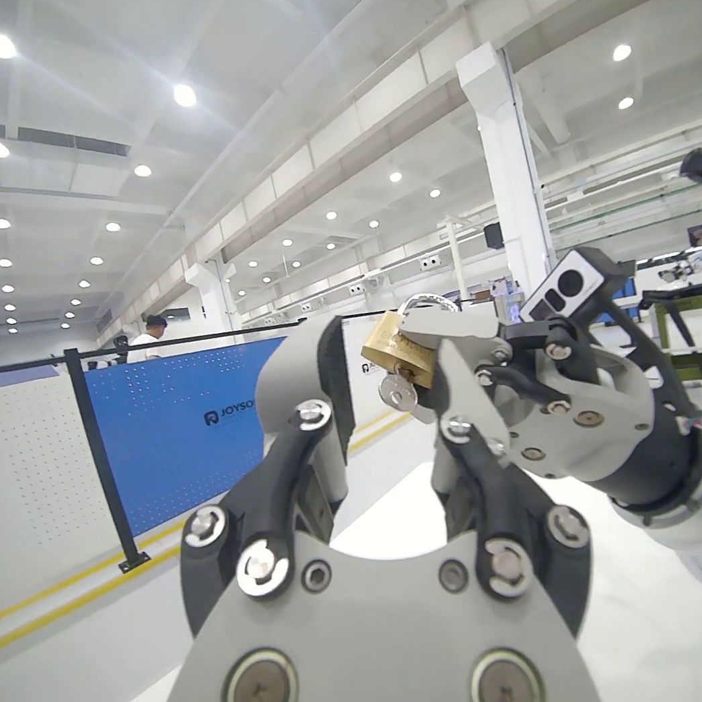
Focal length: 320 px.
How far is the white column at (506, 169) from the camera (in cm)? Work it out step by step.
Real size ~ 85.4 cm
Edges: (488, 174), (535, 162)
Size in the image = sqrt((535 - 488)**2 + (174 - 162)**2) = 49 px
Depth = focal length * real size / size in the image = 320 * 85.4 / 49 = 557.7 cm
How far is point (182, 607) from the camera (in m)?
1.21
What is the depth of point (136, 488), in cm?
164.5
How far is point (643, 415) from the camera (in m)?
0.14
